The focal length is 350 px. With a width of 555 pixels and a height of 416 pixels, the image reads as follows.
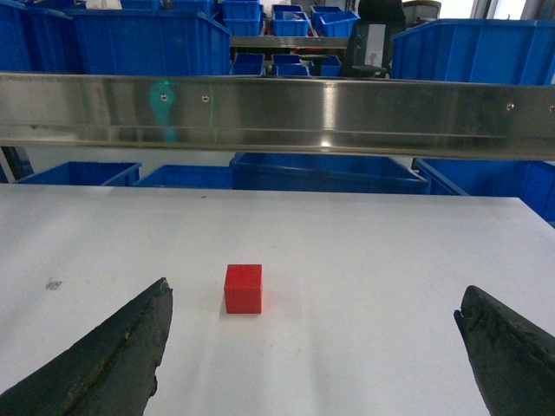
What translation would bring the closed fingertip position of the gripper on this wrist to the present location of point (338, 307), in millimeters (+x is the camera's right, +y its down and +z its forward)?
(45, 74, 260)

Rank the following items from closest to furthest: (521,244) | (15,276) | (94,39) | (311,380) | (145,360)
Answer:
(145,360) → (311,380) → (15,276) → (521,244) → (94,39)

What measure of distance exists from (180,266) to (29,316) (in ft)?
0.501

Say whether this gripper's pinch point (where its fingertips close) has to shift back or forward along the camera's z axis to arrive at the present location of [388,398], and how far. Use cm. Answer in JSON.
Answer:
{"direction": "forward", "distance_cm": 17.8}

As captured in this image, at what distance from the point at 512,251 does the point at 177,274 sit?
0.430m

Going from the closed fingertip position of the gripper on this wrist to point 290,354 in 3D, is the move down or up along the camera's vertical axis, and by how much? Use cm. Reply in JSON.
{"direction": "down", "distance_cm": 10.3}

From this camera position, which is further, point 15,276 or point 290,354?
point 15,276

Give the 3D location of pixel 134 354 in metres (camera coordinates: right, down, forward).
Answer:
(-0.034, 0.032, 0.077)

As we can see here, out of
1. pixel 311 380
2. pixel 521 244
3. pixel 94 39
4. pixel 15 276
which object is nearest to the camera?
pixel 311 380

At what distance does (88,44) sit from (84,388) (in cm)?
110.1

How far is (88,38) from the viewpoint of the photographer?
2.991 feet

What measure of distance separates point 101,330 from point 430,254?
1.430 feet

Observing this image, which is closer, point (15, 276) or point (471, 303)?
point (471, 303)

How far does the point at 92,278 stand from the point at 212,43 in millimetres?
881

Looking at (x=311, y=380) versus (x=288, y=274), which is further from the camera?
(x=288, y=274)

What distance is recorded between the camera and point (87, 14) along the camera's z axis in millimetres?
844

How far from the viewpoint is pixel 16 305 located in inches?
13.93

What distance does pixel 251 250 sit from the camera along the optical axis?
440 millimetres

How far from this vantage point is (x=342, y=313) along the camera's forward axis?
1.161 ft

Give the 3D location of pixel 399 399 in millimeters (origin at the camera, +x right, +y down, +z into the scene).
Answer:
(90, 149, 278)

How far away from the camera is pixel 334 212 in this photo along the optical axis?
20.79 inches

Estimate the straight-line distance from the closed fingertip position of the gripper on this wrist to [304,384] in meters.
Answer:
0.221

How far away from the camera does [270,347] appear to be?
1.037ft

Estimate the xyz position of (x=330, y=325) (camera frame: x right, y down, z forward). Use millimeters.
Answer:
(43, 109, 340)

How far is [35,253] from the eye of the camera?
426mm

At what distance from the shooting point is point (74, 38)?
100.8cm

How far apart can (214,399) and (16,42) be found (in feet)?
3.258
